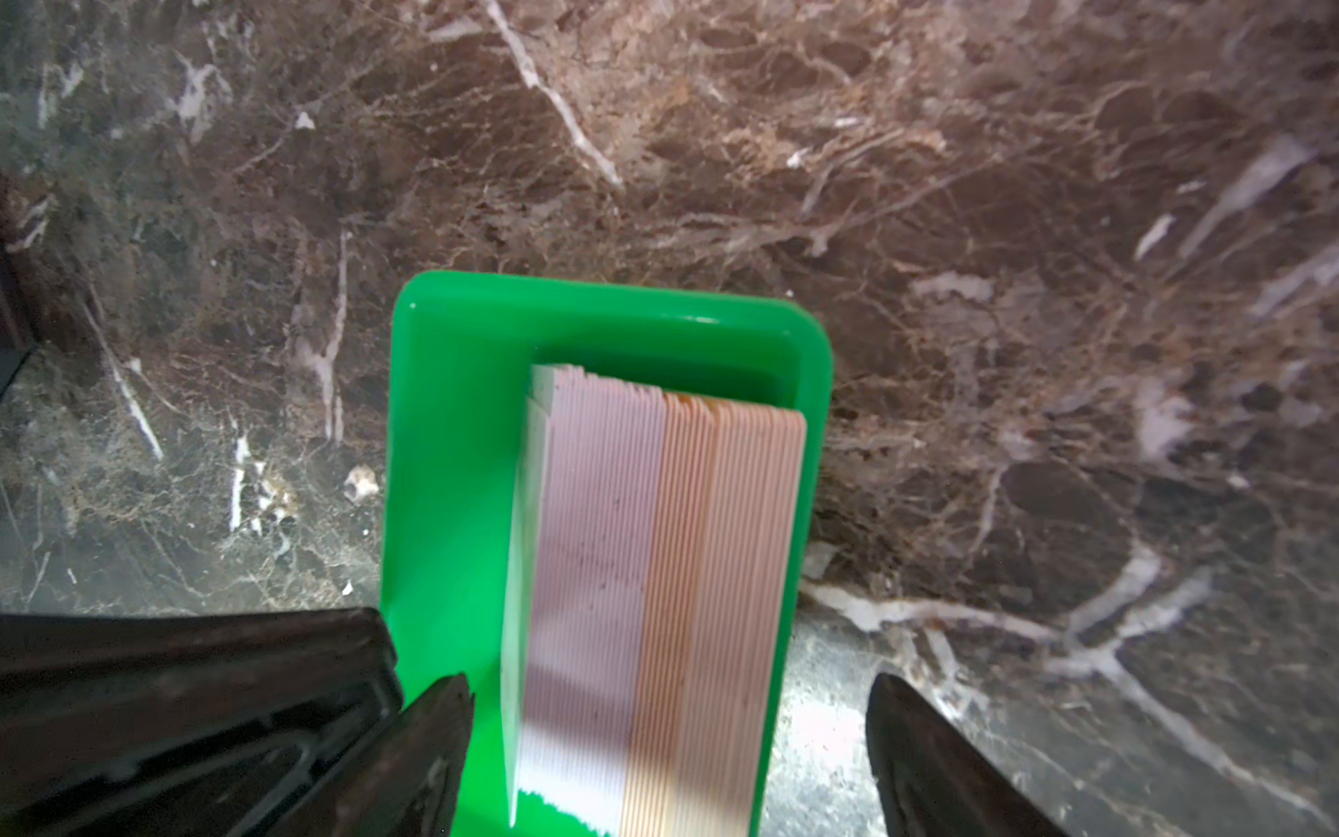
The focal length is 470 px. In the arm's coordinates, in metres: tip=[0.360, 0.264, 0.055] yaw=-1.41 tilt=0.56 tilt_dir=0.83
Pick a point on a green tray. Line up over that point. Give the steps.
Green tray: at (443, 614)
Spot straight below the gripper: (659, 703)
Gap right in the picture ≈ -0.059 m
Gap up in the picture ≈ 0.007 m
Picture right, in the arm's axes = (cos(yaw), sin(yaw)) = (cos(-1.41), sin(-1.41)) = (0.160, -0.987)
Picture up, in the arm's axes = (-sin(yaw), cos(yaw)) = (0.987, 0.160)
Move = gap right * picture right + gap up * picture up = -0.059 * (0.160, -0.987) + 0.007 * (0.987, 0.160) = (-0.003, 0.059) m
Target = tip + move = (0.360, 0.264) + (-0.003, 0.059) = (0.357, 0.323) m
Length of the move = sqrt((-0.003)^2 + 0.059^2) = 0.059 m
Lined up already (within 0.02 m)? 0.059 >= 0.02, so no
